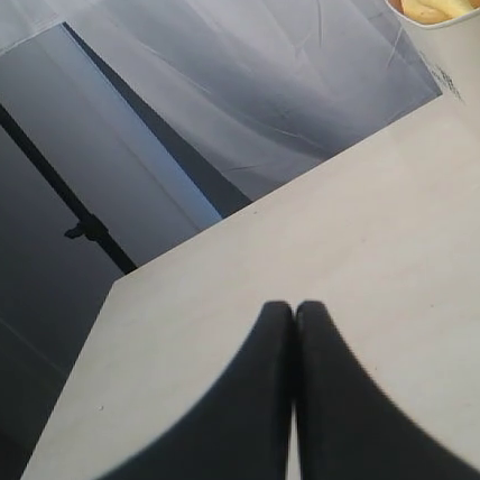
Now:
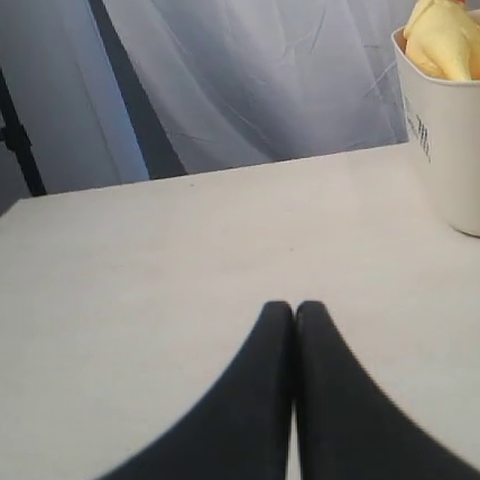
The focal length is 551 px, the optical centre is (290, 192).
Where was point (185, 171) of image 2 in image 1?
[250, 200]
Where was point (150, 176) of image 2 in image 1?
[222, 217]
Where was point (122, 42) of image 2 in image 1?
[151, 106]
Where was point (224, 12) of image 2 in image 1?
[228, 43]
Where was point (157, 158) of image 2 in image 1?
[222, 198]
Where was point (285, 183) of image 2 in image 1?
[339, 178]
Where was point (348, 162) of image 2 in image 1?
[391, 135]
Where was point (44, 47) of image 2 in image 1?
[90, 138]
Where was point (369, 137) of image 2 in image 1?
[408, 102]
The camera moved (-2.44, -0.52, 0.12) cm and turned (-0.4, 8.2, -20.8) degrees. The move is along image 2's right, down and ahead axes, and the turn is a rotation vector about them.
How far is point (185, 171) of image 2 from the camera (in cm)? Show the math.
Same point in image 1: (250, 200)
Lens distortion: small
Corrected for the turn = (250, 200) rotated by (0.4, -8.2, 20.8) degrees = (172, 167)
Parallax in x = 172 - 185 = -13 px
Pixels from centre = 172 - 290 = -118 px
Depth = (focal length · move right - pixels from centre · move ahead) / parallax = (551 · (-2.44) - (-118) · 0.12) / (-13) = (-1344.44 - (-14.16)) / (-13) = -1330.28 / (-13) = 102.3 cm
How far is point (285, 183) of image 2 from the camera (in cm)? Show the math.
Same point in image 1: (339, 178)
Lens distortion: small
Corrected for the turn = (339, 178) rotated by (0.4, -8.2, 20.8) degrees = (264, 178)
Parallax in x = 264 - 285 = -21 px
Pixels from centre = 264 - 290 = -26 px
Depth = (focal length · move right - pixels from centre · move ahead) / parallax = (551 · (-2.44) - (-26) · 0.12) / (-21) = (-1344.44 - (-3.12)) / (-21) = -1341.32 / (-21) = 63.9 cm
